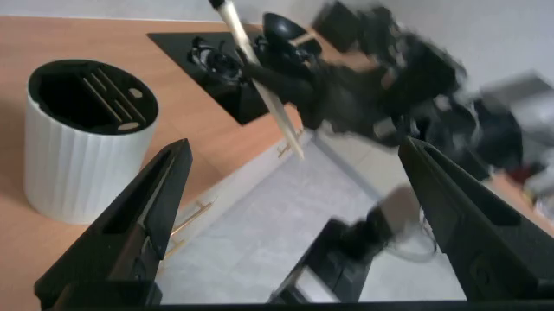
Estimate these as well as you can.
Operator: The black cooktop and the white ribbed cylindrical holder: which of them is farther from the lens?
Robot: black cooktop
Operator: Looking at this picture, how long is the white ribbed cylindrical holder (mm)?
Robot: 232
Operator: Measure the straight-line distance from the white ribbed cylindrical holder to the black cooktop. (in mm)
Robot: 709
